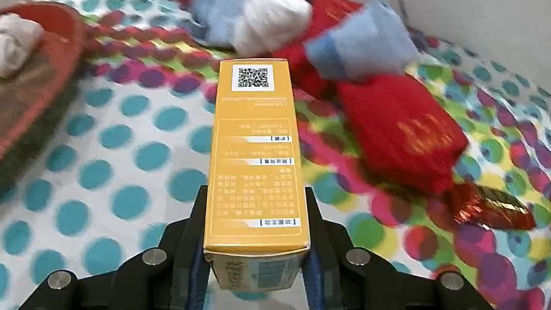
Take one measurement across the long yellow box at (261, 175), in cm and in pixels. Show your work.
True size ≈ 2.9 cm
Edge pixels: (209, 175), (302, 175)
Size in the image = 302 - 209 = 93 px
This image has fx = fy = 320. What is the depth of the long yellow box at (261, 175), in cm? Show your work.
Depth = focal length × true size / size in the image = 320 × 2.9 / 93 = 10.0 cm
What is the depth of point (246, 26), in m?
0.250
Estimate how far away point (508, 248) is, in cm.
14.3
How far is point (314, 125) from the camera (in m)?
0.225
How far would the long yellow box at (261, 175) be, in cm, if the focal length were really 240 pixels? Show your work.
Depth = focal length × true size / size in the image = 240 × 2.9 / 93 = 7.5 cm
